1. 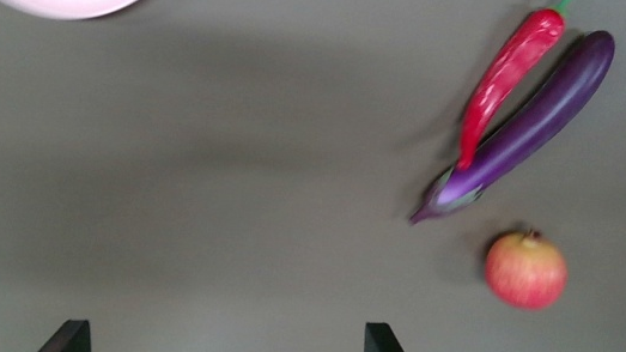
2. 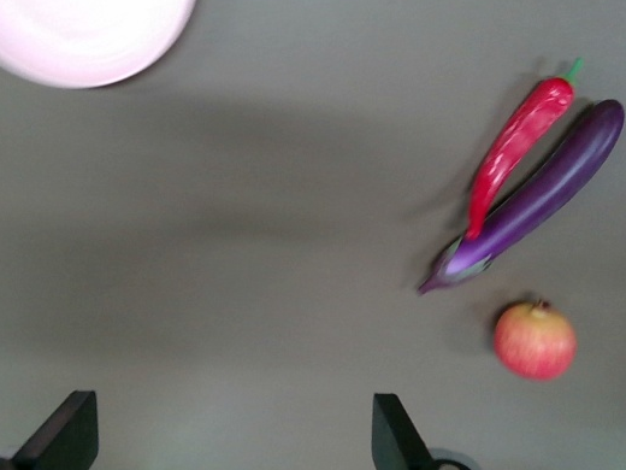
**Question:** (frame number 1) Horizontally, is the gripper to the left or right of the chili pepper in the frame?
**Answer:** left

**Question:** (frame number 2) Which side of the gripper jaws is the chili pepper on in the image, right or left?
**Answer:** right

